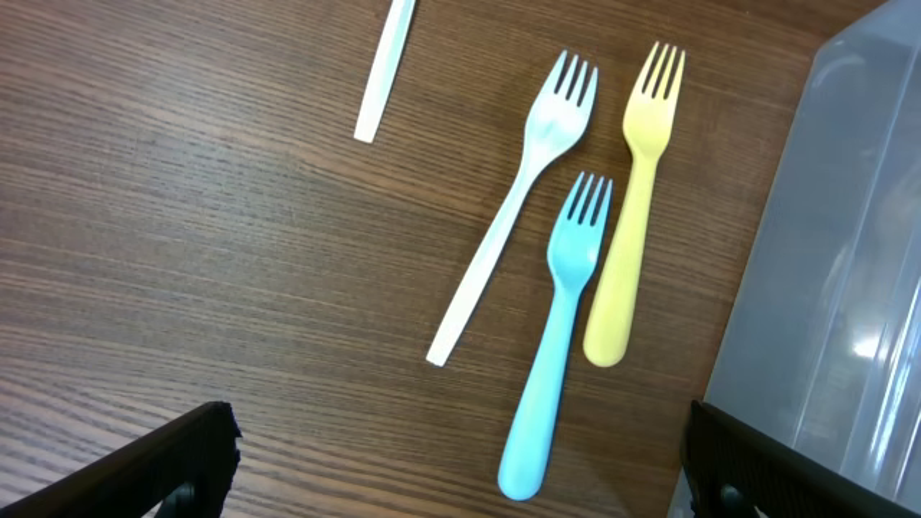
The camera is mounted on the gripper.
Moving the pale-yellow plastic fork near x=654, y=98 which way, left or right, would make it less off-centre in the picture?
Left.
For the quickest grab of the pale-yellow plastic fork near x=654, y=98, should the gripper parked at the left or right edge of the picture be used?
Right.
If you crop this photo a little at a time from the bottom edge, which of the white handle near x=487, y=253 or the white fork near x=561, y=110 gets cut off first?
The white handle.
